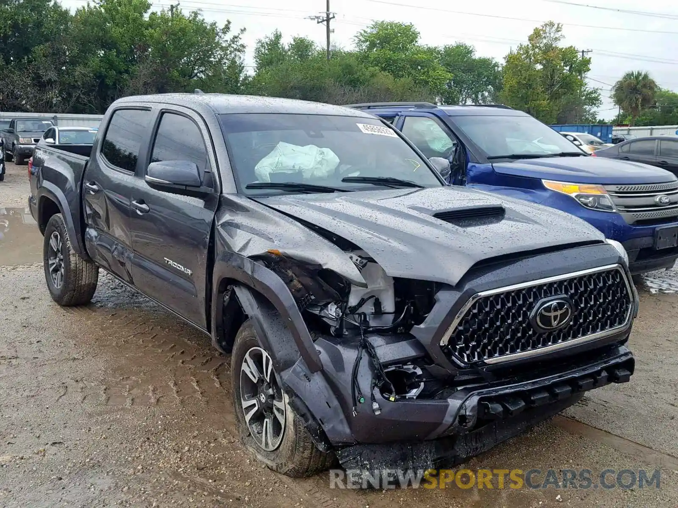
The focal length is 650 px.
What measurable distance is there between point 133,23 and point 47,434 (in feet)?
126

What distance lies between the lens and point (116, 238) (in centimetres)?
480

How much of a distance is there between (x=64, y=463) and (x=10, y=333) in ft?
8.04

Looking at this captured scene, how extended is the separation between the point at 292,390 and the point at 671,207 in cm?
511

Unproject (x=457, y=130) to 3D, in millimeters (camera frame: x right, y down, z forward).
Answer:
(1296, -1357, 7137)

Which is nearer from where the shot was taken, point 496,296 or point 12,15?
point 496,296

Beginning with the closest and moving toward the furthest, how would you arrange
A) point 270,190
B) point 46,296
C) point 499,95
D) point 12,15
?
point 270,190 → point 46,296 → point 12,15 → point 499,95

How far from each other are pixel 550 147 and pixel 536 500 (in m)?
5.15

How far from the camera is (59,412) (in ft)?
13.0

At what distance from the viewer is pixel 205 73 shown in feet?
130

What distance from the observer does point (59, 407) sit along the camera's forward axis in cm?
402

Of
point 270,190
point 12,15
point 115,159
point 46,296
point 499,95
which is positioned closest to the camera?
point 270,190

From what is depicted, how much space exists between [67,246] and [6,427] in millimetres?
2310

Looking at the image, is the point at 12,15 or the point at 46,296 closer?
the point at 46,296

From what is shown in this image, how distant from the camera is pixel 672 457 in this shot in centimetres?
340

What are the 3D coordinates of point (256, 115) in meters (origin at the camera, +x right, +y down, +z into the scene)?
(-0.52, -0.88, 4.14)

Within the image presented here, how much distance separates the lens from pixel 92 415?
3.90 m

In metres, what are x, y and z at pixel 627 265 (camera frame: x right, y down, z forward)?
(1.44, 0.06, 3.25)

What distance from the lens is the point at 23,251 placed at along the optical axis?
8953mm

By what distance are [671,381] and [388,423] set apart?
2724mm

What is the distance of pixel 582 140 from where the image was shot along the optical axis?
2670 centimetres

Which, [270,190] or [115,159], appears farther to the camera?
[115,159]

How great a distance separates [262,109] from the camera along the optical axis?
4.24m
